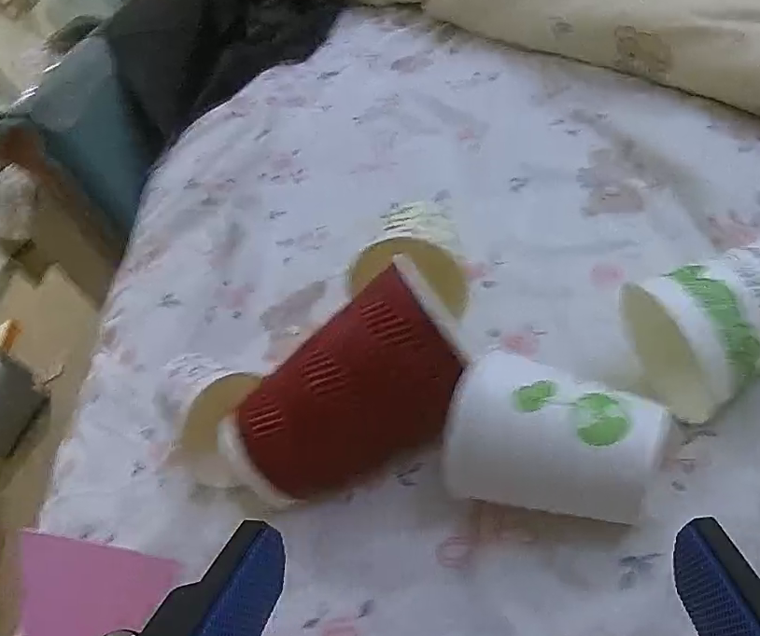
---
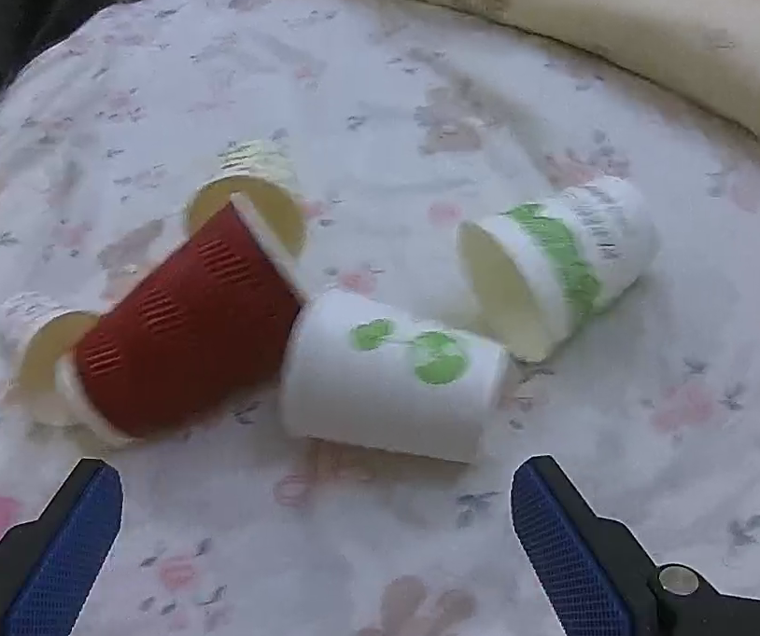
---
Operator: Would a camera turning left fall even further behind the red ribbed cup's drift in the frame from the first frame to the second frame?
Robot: No
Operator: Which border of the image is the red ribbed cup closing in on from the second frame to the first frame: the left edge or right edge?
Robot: Right edge
